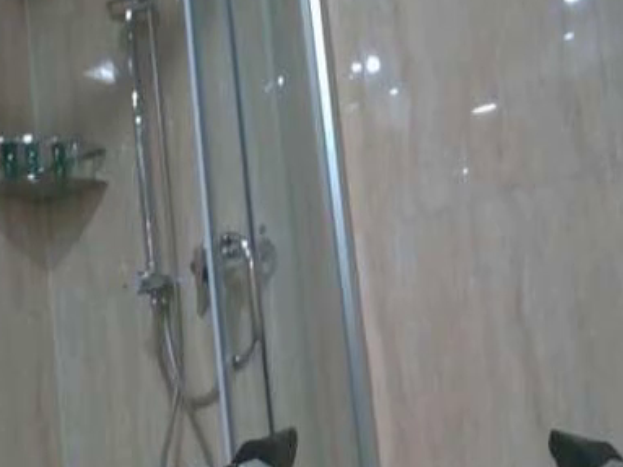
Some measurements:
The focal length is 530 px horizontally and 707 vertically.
range to the corner shelf at 31,165 ... 4.7 feet
pixel 87,388 camera range ... 4.8 feet
the corner shelf at 31,165 → pixel 78,88 length ... 0.6 feet
farther from camera (pixel 25,324 vs pixel 407,225) ... Pixel 25,324
depth of pixel 101,253 ... 4.8 feet
pixel 78,88 distance to camera ... 5.0 feet
closer to camera (pixel 331,321 vs pixel 135,148) ... Pixel 331,321
